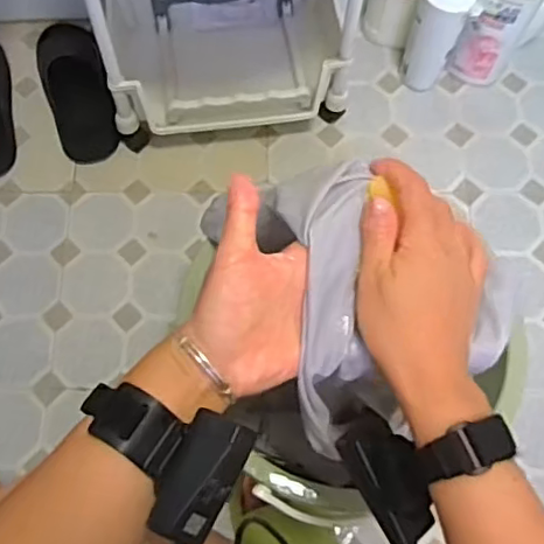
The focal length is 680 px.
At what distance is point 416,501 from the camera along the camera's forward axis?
0.404m

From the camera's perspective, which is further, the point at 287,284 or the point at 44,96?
the point at 44,96

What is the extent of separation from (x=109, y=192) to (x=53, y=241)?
4.31 inches

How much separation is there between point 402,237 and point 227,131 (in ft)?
2.163

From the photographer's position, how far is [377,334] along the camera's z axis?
418 millimetres

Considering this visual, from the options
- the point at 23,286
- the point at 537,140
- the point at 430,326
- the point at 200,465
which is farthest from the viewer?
the point at 537,140

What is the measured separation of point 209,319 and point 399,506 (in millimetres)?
153

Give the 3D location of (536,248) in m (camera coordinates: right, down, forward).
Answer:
(0.371, -0.035, 0.988)

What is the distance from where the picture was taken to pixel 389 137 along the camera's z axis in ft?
3.465

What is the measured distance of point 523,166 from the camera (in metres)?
1.032

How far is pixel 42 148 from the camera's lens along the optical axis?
3.339 feet

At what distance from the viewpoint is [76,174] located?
3.282ft

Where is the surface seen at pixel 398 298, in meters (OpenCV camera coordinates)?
(0.075, 0.015, 0.416)

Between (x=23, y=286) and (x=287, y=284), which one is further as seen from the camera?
(x=23, y=286)

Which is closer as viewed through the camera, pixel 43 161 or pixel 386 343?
pixel 386 343

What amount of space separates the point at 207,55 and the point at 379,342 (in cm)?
76.2

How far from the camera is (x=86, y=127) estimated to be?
39.62 inches

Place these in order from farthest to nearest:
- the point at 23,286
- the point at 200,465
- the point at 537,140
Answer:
the point at 537,140, the point at 23,286, the point at 200,465

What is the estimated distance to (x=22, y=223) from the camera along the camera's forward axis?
3.220ft

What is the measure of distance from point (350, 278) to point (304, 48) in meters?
0.680

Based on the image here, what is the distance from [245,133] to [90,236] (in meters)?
0.284

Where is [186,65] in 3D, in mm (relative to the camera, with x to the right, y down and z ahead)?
(-135, -324, 1047)

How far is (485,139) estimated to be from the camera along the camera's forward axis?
105.0cm
